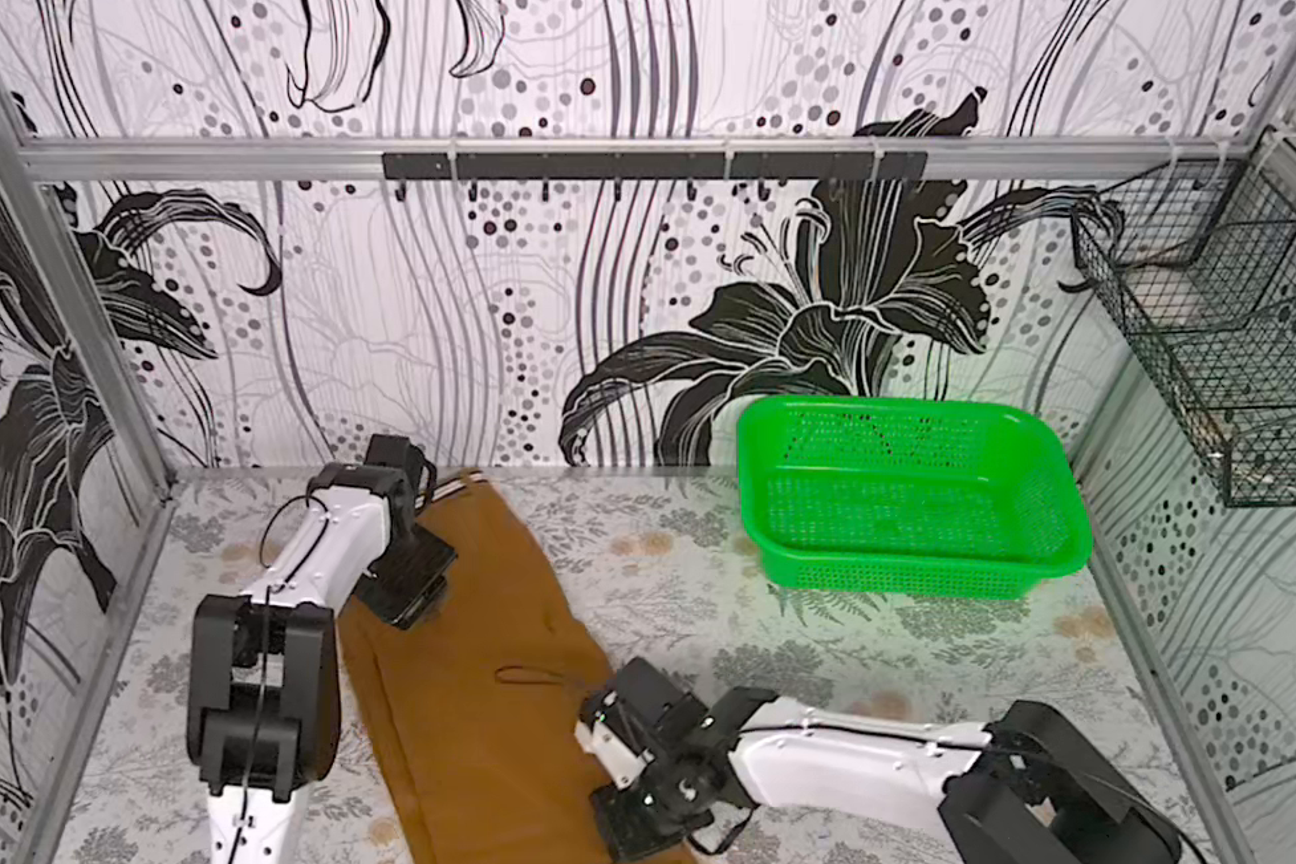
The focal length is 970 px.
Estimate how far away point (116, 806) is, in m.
0.957
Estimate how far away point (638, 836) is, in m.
0.824
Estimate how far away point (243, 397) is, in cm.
119.0
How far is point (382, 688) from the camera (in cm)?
100.1
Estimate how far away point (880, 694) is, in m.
1.040
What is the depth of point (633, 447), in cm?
125.5
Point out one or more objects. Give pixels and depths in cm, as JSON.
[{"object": "green plastic basket", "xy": [846, 497], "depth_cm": 121.1}]
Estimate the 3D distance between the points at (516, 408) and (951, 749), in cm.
77.9
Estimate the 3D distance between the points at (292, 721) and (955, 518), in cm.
86.6
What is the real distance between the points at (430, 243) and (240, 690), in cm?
55.9
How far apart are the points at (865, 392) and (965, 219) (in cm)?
23.4
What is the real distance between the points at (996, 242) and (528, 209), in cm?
50.1
